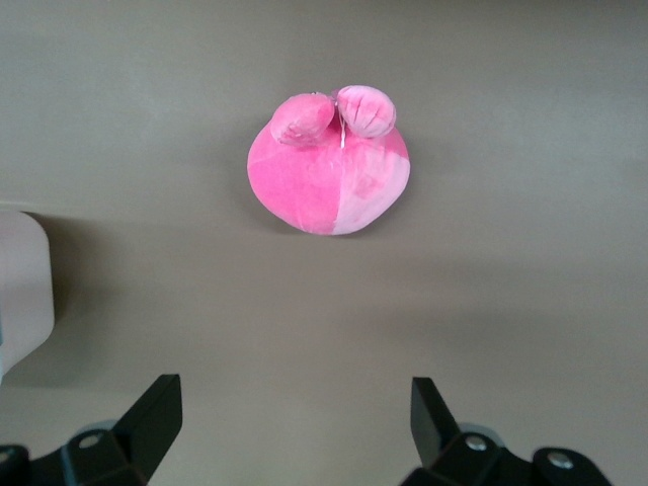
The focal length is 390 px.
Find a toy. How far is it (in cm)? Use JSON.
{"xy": [330, 166], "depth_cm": 37.9}
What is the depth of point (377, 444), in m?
0.595
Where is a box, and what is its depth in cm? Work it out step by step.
Position in the image: (20, 293)
Edges: (27, 215), (27, 354)
Span in the image = 354 - 215 = 139 px
Real span: about 17.8 cm
Depth = focal length * real span / span in the image = 390 * 17.8 / 139 = 49.9 cm
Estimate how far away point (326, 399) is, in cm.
58.0
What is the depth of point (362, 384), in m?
0.577
